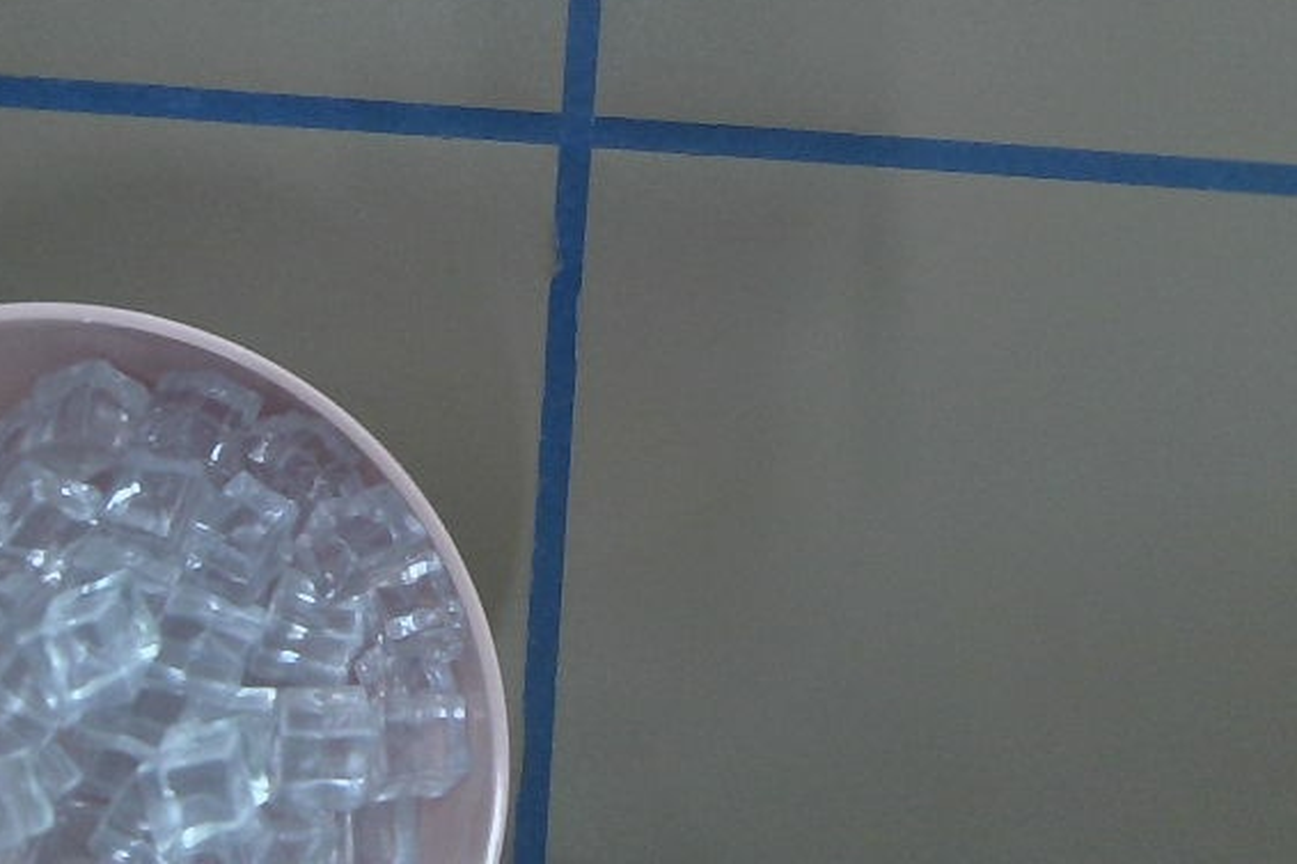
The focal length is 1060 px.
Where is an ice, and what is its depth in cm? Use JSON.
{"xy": [328, 727], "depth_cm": 26.8}
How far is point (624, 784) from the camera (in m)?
0.330
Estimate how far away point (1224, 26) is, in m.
0.339
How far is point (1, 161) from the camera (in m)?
0.326
